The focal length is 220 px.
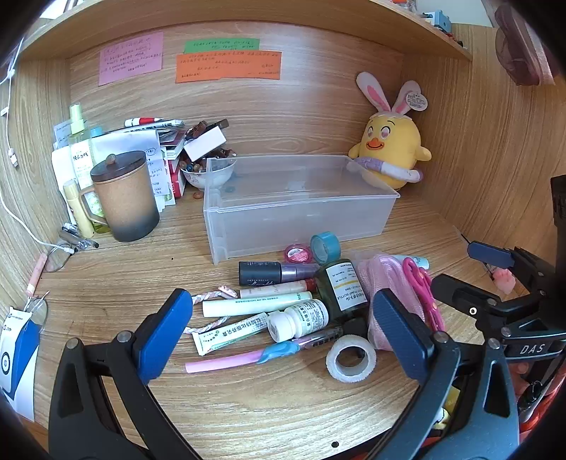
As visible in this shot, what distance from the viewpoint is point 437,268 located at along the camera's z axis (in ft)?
0.859

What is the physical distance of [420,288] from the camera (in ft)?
0.679

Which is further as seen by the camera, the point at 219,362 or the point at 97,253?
the point at 97,253

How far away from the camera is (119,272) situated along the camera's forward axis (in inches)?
8.71

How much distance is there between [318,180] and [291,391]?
13.89 inches

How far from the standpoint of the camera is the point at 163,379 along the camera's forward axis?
13.4 cm

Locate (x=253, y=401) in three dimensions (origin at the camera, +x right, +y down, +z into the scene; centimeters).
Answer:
(-2.4, 13.8, 13.2)

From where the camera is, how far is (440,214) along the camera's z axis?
1.288 feet

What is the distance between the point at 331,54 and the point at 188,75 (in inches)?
11.94

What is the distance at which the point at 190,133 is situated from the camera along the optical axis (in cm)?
36.2

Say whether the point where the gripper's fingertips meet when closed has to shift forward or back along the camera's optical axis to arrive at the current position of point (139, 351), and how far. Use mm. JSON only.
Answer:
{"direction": "back", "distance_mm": 73}

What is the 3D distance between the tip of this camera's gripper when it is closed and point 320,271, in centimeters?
7.9

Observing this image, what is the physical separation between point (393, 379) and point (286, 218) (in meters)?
0.205

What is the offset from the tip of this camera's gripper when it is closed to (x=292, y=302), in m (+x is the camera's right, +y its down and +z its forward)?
(0.009, 0.036, 0.071)

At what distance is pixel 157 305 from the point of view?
0.644ft

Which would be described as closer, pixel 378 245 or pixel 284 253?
pixel 284 253

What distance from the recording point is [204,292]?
216mm

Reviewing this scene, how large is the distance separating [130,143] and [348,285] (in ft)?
1.123

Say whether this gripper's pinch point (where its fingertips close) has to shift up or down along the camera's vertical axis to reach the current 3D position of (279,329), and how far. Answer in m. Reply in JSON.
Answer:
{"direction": "down", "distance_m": 0.046}

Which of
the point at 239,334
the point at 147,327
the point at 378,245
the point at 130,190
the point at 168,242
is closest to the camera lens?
the point at 147,327

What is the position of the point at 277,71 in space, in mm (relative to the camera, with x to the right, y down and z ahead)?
(-12, -319, 358)

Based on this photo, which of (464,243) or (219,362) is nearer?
(219,362)

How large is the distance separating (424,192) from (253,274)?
1.457 feet

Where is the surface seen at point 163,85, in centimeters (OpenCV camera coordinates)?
(-23.4, -28.0, 30.9)

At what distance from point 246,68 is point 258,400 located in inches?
19.64

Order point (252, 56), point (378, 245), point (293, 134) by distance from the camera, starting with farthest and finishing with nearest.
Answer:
point (293, 134), point (252, 56), point (378, 245)

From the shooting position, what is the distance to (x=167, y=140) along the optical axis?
11.60 inches
